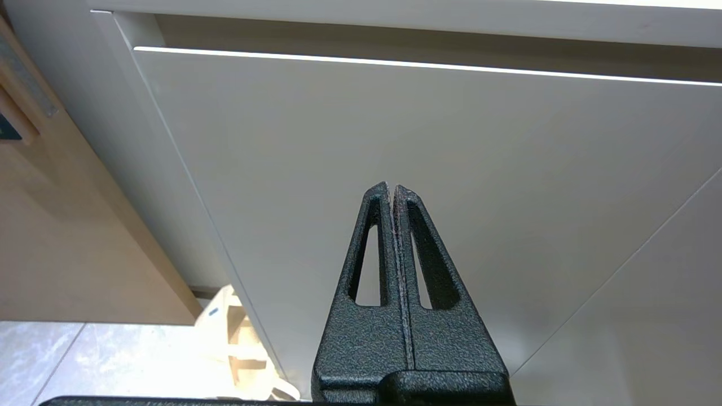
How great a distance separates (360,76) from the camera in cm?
18.8

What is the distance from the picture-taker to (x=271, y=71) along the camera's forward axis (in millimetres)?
191

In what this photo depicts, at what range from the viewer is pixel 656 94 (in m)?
0.19

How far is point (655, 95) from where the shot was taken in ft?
0.62

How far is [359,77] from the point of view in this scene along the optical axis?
18.8cm

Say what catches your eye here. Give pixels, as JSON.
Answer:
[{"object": "cabinet door", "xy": [507, 141]}]
